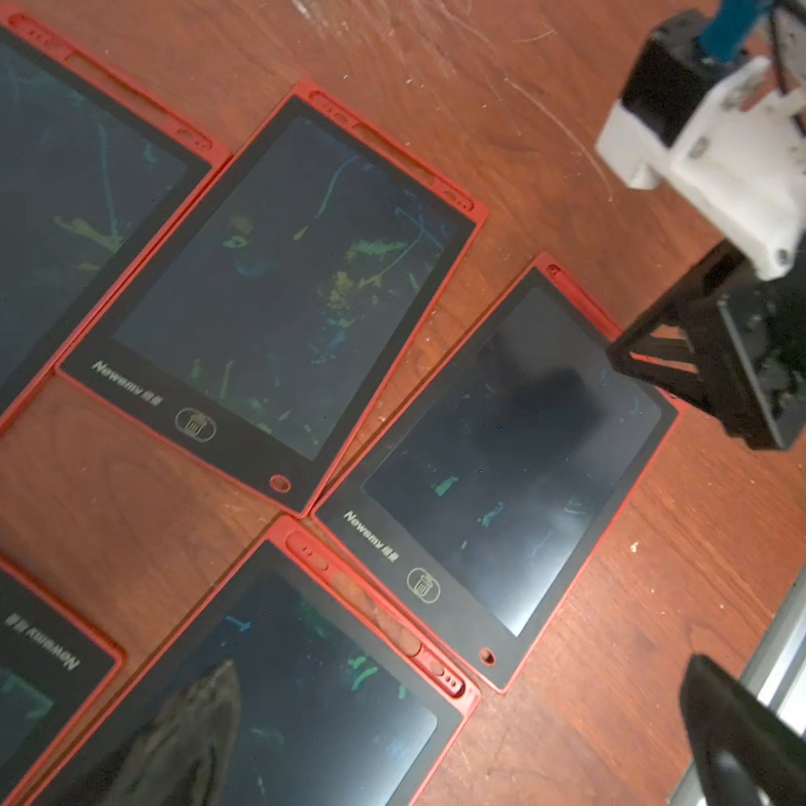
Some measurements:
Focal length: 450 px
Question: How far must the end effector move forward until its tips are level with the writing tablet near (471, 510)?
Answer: 15.0 centimeters.

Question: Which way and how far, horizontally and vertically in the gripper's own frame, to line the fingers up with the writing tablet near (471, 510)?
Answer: 0.4 centimeters to the right; 7.9 centimeters down.

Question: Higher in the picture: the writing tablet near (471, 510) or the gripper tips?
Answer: The writing tablet near (471, 510).

